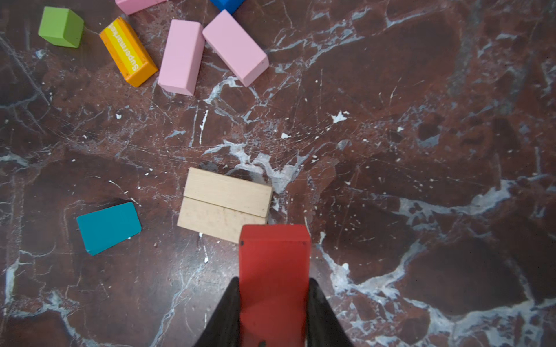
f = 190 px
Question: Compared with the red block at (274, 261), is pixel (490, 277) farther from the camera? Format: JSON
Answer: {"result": true}

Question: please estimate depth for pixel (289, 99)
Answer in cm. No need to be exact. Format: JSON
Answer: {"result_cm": 18}

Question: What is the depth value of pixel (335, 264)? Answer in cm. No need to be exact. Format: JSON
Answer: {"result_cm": 17}

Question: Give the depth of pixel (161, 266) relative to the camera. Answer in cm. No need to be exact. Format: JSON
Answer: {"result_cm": 19}

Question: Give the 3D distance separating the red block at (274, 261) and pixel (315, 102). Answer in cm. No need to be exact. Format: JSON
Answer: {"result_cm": 14}

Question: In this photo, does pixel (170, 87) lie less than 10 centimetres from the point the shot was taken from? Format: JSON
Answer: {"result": false}

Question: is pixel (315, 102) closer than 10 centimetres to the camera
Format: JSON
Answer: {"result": false}

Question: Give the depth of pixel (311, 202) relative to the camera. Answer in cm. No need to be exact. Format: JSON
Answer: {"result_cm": 17}

